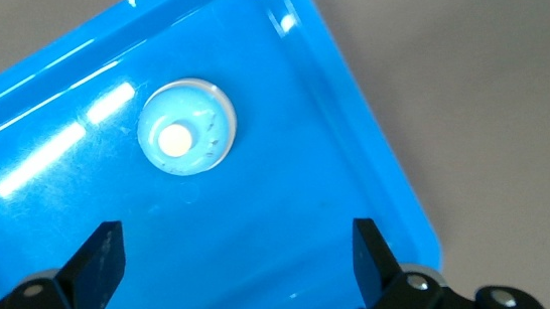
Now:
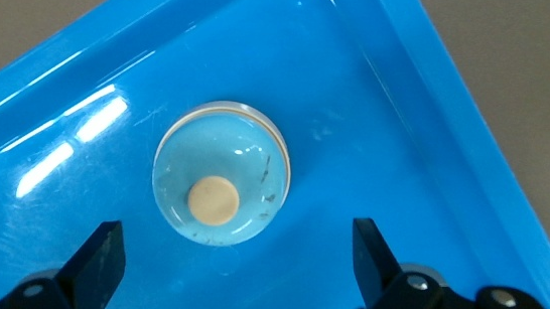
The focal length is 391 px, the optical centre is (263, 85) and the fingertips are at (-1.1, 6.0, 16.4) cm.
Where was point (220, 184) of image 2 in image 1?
[180, 131]
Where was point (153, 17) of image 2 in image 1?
[143, 18]
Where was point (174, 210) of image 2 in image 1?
[150, 148]
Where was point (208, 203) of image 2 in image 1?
[171, 143]
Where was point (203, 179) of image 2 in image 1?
[170, 127]
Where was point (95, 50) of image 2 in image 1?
[103, 39]
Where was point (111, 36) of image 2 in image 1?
[116, 29]
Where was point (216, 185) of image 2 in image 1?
[177, 131]
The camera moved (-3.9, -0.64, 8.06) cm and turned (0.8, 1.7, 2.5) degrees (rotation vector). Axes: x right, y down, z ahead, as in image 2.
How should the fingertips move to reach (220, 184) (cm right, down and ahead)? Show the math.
In image 1: (180, 131)
Lens distortion: small
With the camera's turn undone = (180, 131) rotated by (-0.8, -1.7, -2.5) degrees = (170, 141)
Parallax in x = 170 − 220 = -50 px
Pixels from centre = 170 − 263 = -93 px
Depth = (focal length × move right − pixels from centre × move ahead) / parallax = (391 × (-3.9) − (-93) × 8.06) / (-50) = (-1524.9 − (-749.58)) / (-50) = -775.32 / (-50) = 15.5 cm
Right of the camera = (x − centre x) × depth / focal length = (220 − 263) × 15.5 / 391 = -1.7 cm
Down from the camera = (y − centre y) × depth / focal length = (184 − 85) × 15.5 / 391 = 3.9 cm
From the fingertips = (right, down, depth) − fingertips = (-1.7, 3.9, 15.5) − (-1.1, 6.0, 16.4) = (-0.6, -2.1, -0.9) cm
Would closing now pinch that exact spot? no
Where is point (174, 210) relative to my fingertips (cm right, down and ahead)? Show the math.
In image 1: (150, 148)
Lens distortion: small
With the camera's turn undone = (150, 148) rotated by (-0.8, -1.7, -2.5) degrees = (140, 159)
Parallax in y = 159 − 210 = -51 px
Pixels from centre = 159 − 85 = 74 px
Depth = (focal length × move down − pixels from centre × move ahead) / parallax = (391 × (-0.64) − 74 × 8.06) / (-51) = (-250.24 − 596.44) / (-51) = -846.68 / (-51) = 16.6 cm
Right of the camera = (x − centre x) × depth / focal length = (174 − 263) × 16.6 / 391 = -3.8 cm
Down from the camera = (y − centre y) × depth / focal length = (210 − 85) × 16.6 / 391 = 5.3 cm
From the fingertips = (right, down, depth) − fingertips = (-3.8, 5.3, 16.6) − (-1.1, 6.0, 16.4) = (-2.7, -0.7, 0.2) cm
Would closing now pinch that exact spot? maybe
